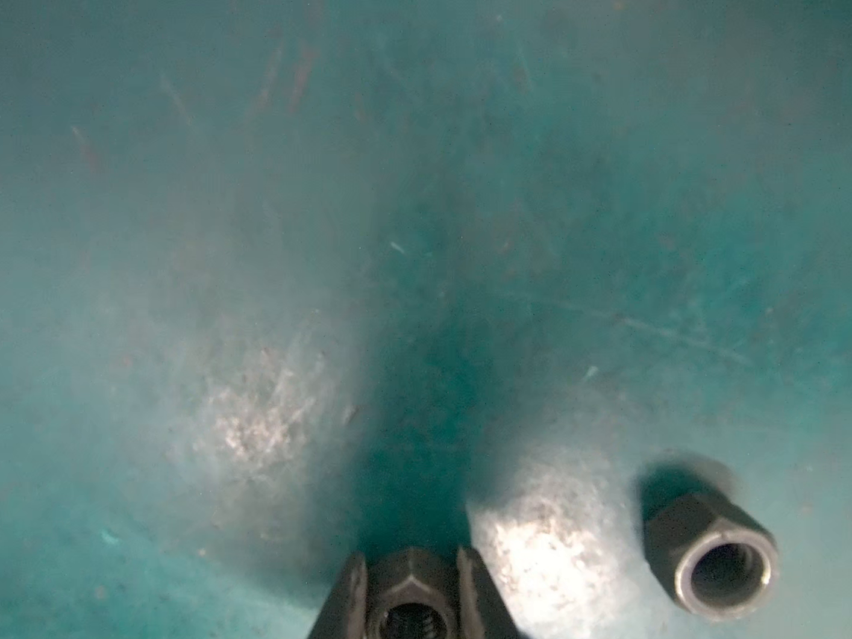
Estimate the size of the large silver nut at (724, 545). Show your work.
Actual size ≈ 2.2 cm
Opposite edges: (667, 591), (756, 521)
Apparent size = √((756 − 667)² + (591 − 521)²) = 113 px
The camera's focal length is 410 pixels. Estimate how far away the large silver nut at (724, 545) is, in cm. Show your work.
Depth = focal length × actual size ÷ apparent size = 410 × 2.2 ÷ 113 = 8.0 cm
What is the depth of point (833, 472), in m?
0.089
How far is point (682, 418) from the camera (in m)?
0.087
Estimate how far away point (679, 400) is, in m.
0.086
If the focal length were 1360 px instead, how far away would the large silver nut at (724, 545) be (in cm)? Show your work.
Depth = focal length × actual size ÷ apparent size = 1360 × 2.2 ÷ 113 = 26.5 cm
